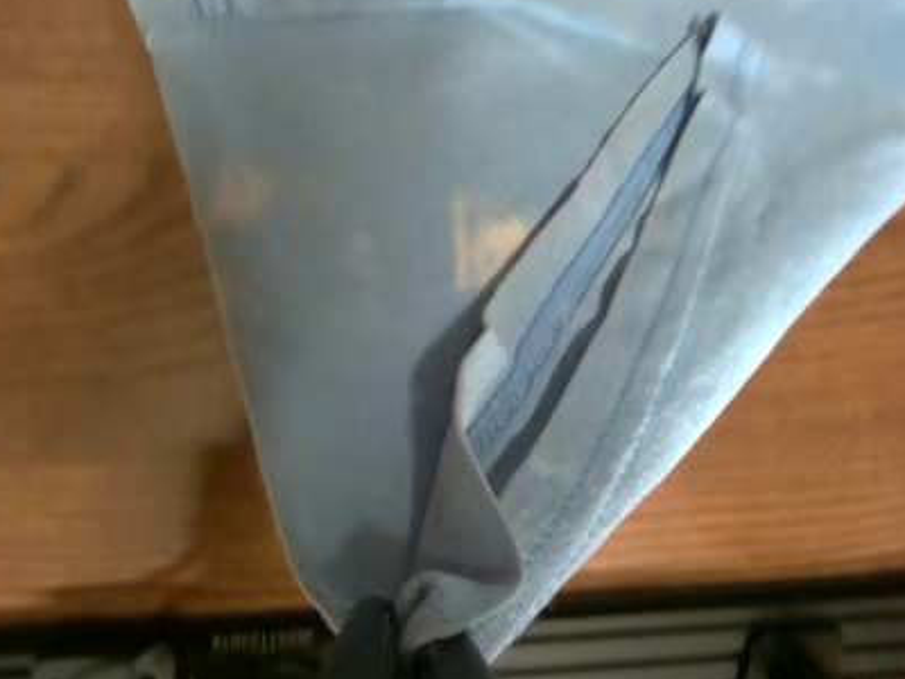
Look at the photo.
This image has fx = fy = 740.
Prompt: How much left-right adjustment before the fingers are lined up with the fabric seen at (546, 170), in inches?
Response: Close to 2.0 in to the right.

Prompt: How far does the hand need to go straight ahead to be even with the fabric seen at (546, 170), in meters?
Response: It's 0.211 m.

